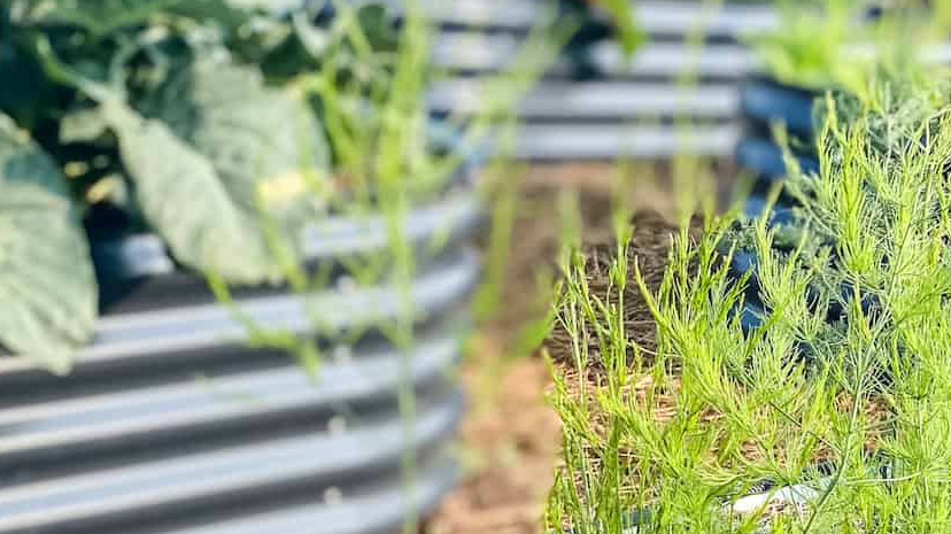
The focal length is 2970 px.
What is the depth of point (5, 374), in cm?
281.1
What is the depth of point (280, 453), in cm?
310.6
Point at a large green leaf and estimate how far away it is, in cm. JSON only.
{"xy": [222, 167], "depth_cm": 300.9}
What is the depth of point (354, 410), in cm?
317.1
